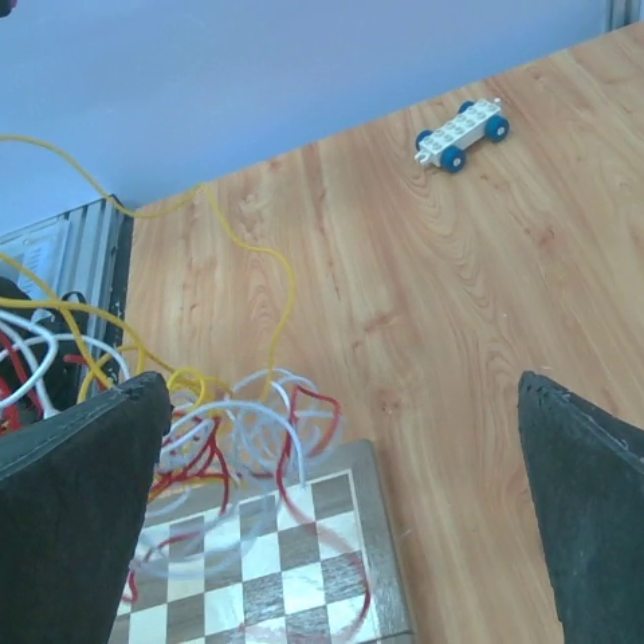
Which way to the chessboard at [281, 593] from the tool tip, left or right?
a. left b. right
a
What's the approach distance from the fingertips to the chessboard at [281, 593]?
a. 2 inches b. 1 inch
b
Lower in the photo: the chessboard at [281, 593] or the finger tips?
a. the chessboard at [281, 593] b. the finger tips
a
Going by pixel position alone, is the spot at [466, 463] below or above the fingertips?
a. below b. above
a
